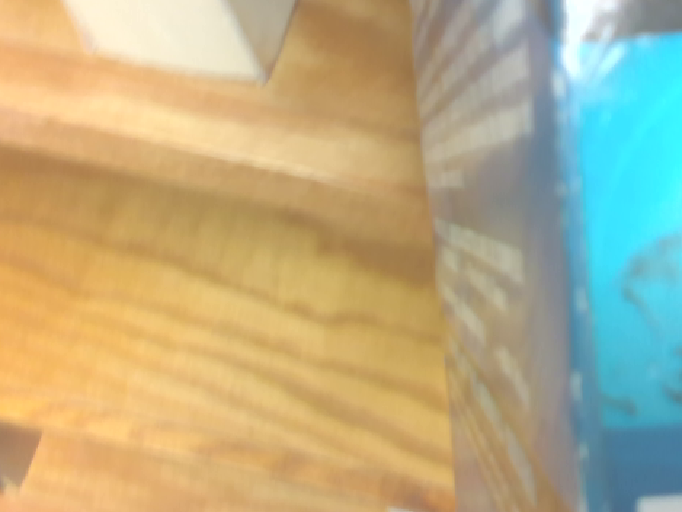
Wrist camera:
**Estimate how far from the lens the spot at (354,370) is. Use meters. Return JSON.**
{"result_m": 0.550}

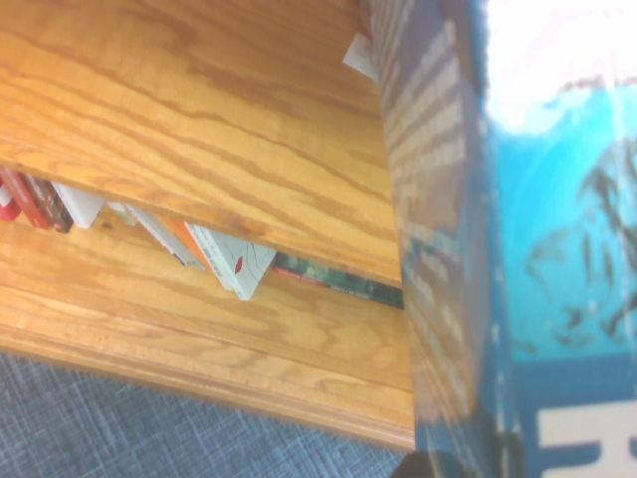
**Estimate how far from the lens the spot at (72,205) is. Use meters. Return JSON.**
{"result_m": 0.844}

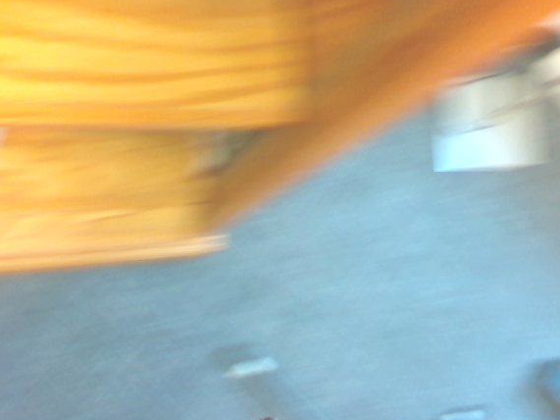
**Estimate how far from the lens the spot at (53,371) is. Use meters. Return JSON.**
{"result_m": 1.009}

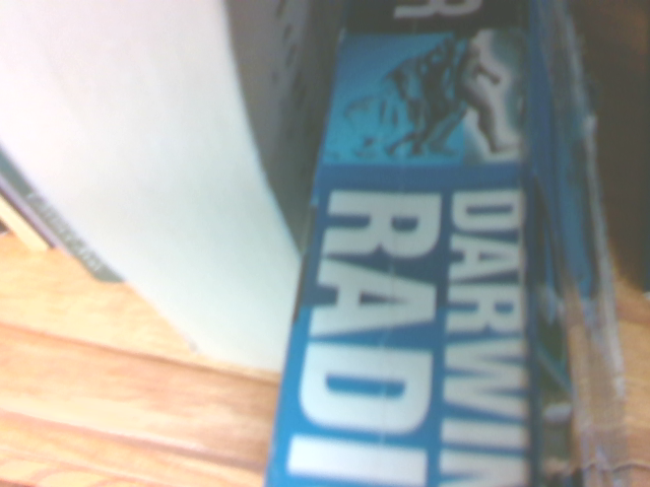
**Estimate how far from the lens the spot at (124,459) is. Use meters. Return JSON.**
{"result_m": 0.451}

